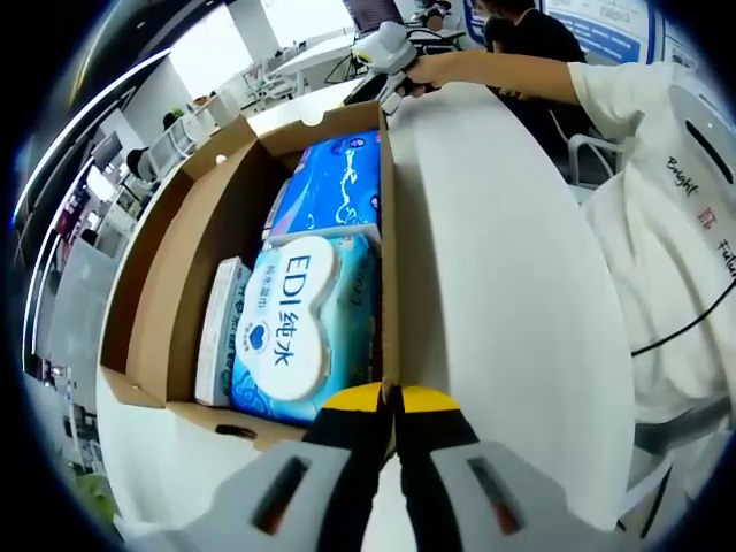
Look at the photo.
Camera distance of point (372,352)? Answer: 6.4in
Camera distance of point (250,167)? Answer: 8.6in
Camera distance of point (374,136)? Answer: 8.6in
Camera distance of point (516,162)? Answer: 9.7in
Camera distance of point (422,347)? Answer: 7.0in
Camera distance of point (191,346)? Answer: 5.4in
